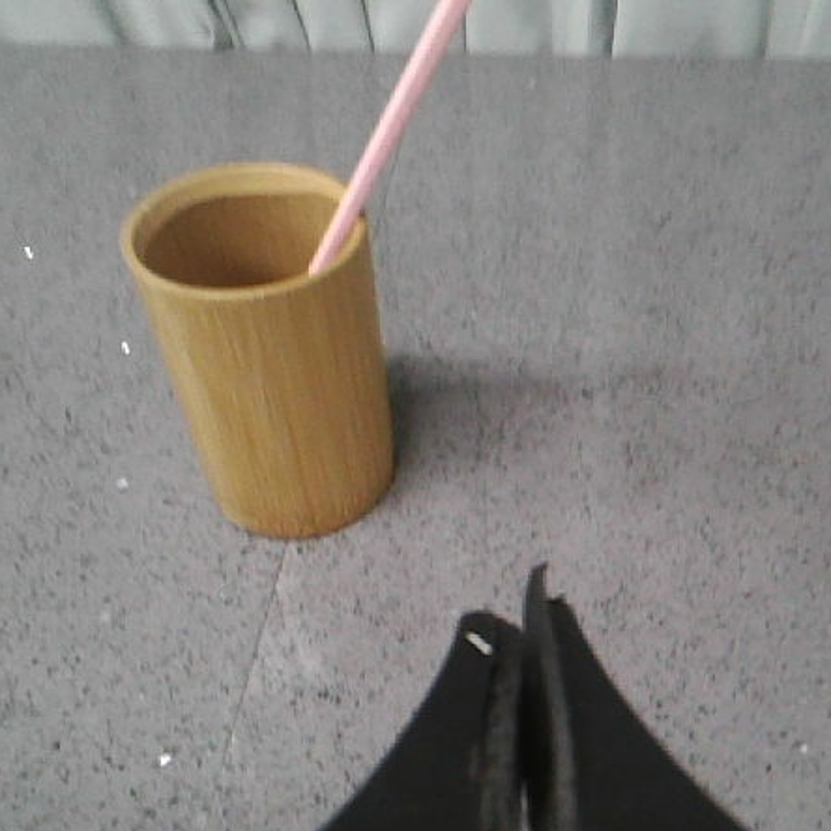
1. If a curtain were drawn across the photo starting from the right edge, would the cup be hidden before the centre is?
no
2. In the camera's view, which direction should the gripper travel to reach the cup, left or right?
left
